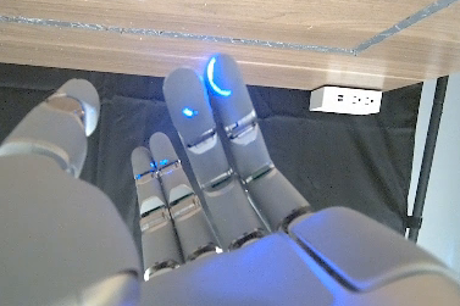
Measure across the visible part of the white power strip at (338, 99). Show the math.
True size ≈ 15.3 cm
Edges: (310, 97), (379, 103)
Size in the image = √((379 - 310)² + (103 - 97)²) = 69 px
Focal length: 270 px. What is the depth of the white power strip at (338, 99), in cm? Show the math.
Depth = focal length × true size / size in the image = 270 × 15.3 / 69 = 59.9 cm
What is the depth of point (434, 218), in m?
1.559
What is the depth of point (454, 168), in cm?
150.6
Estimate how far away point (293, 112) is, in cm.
68.4
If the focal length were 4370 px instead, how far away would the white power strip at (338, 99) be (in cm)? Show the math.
Depth = focal length × true size / size in the image = 4370 × 15.3 / 69 = 969.0 cm
